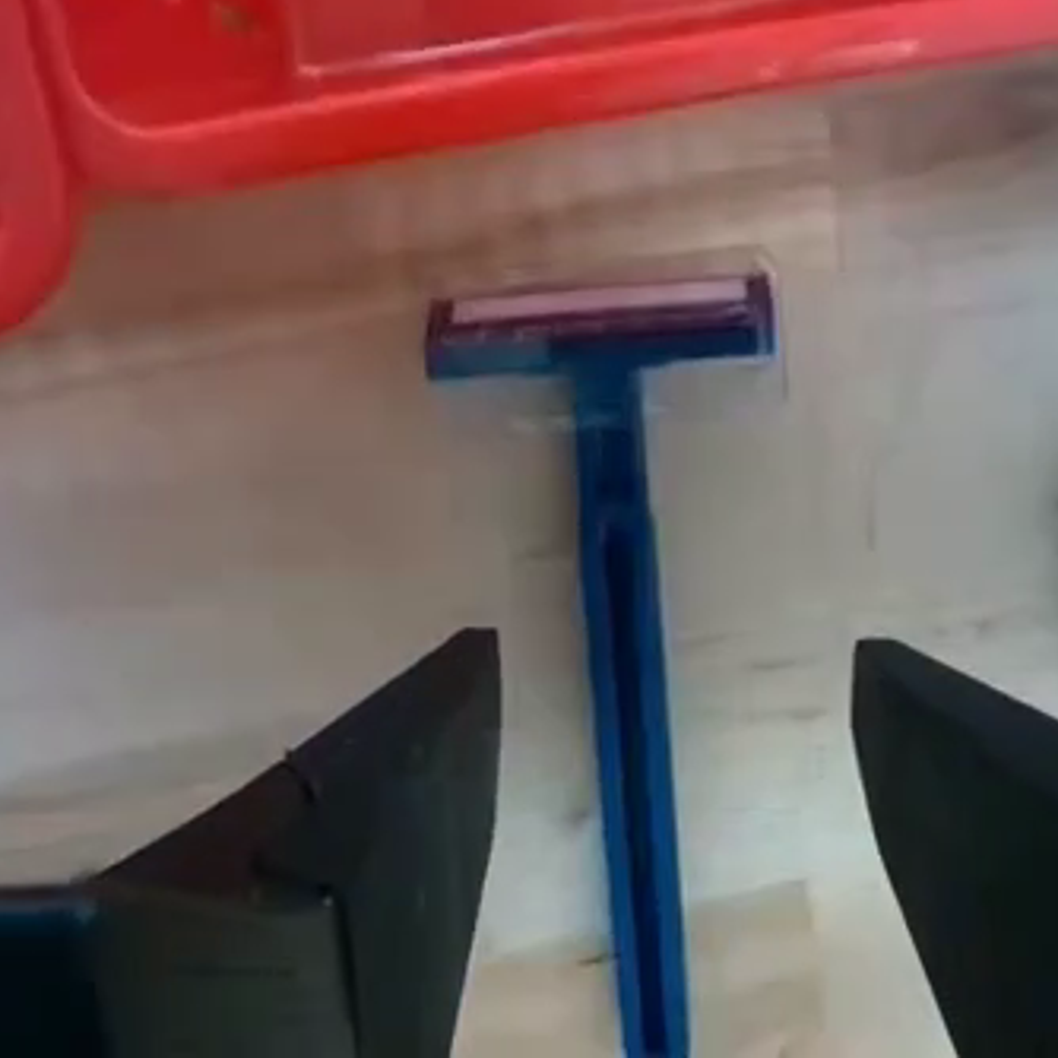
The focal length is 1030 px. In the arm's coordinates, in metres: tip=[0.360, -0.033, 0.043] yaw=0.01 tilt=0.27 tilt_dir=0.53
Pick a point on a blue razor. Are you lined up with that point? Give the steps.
Blue razor: at (619, 603)
Where the gripper would land: (609, 595)
Gap right in the picture ≈ 0.001 m
Gap up in the picture ≈ -0.001 m
Picture right, in the arm's axes = (cos(yaw), sin(yaw)) = (cos(0.01), sin(0.01)) = (1.000, 0.010)
Picture up, in the arm's axes = (-sin(yaw), cos(yaw)) = (-0.010, 1.000)
Move = gap right · picture right + gap up · picture up = 0.001 · (1.000, 0.010) + (-0.001) · (-0.010, 1.000) = (0.001, -0.001) m
Goal = tip + move = (0.360, -0.033) + (0.001, -0.001) = (0.361, -0.034) m
Distance to move = √(0.001² + (-0.001)²) = 0.001 m
Lined up (within 0.02 m)? 0.001 < 0.02, so yes
